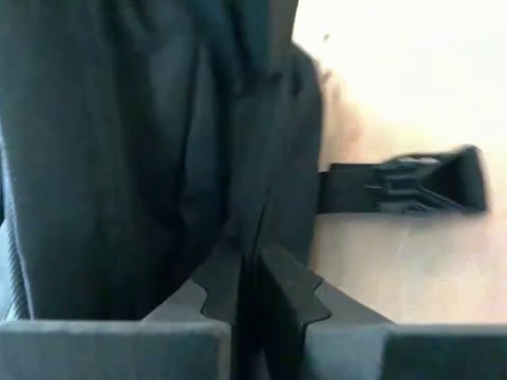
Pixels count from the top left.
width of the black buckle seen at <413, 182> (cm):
2.4
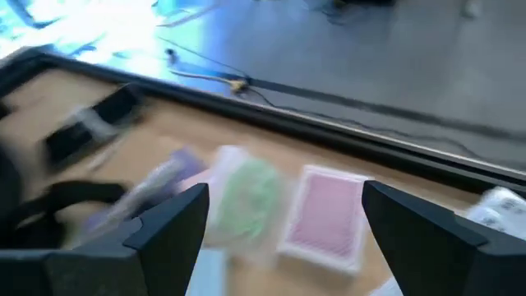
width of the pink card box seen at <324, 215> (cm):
6.6
